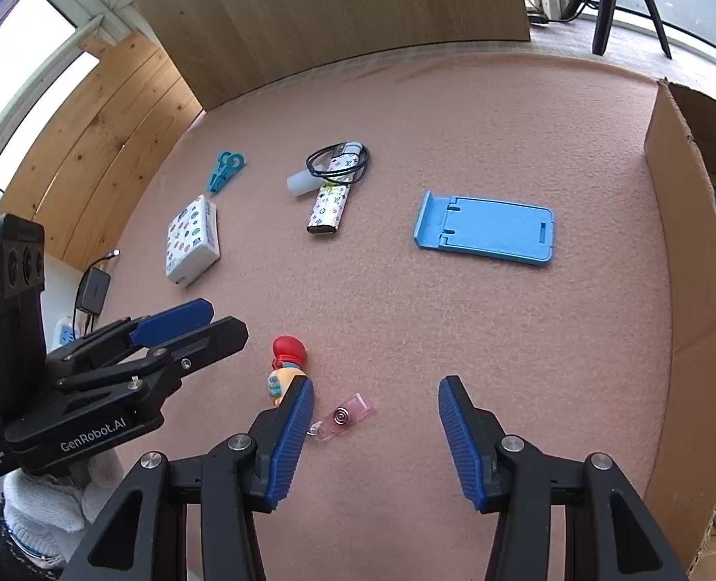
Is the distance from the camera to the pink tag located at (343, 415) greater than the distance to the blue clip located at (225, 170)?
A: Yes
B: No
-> B
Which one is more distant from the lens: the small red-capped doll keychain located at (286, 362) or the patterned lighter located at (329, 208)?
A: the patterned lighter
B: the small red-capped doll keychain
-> A
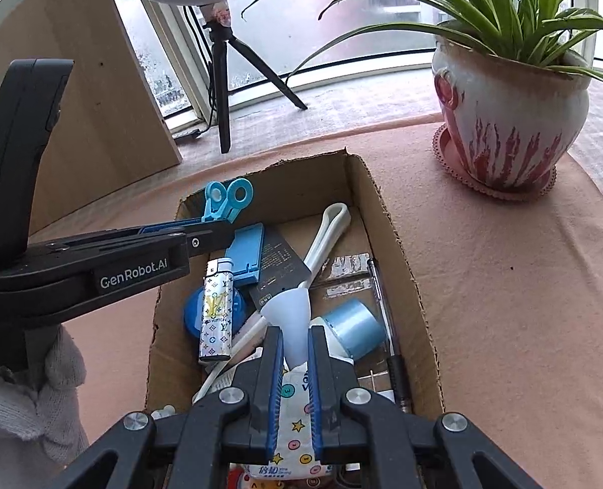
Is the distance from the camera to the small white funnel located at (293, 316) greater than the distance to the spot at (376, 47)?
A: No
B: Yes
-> A
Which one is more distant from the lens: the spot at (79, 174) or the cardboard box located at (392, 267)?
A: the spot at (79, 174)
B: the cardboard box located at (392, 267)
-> A
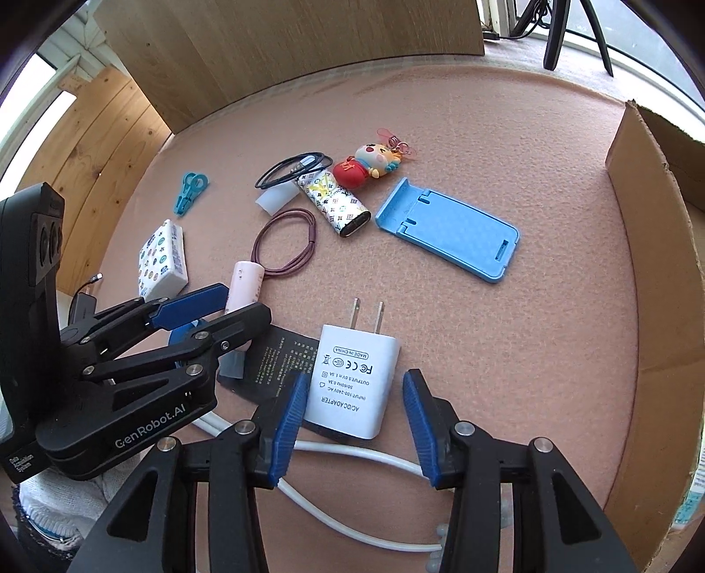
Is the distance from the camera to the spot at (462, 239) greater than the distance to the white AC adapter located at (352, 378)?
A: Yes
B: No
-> A
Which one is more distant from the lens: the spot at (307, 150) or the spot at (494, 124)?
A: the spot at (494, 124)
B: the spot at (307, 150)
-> B
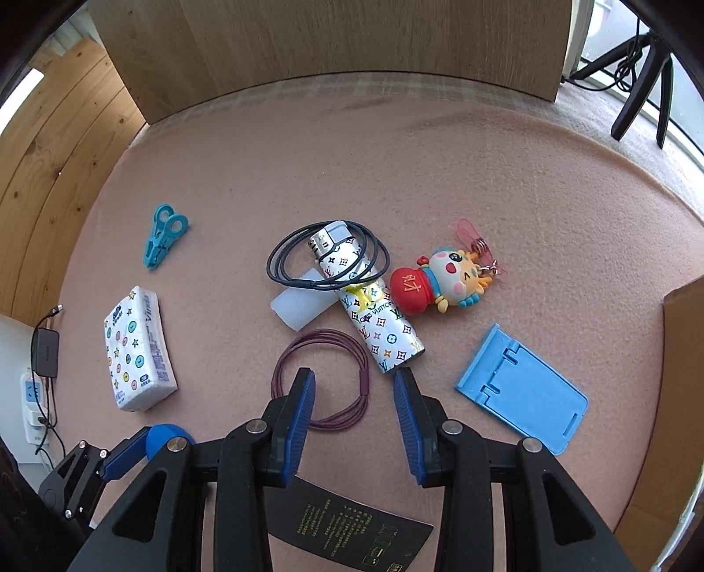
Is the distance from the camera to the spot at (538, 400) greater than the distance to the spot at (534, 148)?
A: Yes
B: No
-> B
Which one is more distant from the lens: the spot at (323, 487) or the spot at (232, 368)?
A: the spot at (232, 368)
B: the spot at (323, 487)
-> A
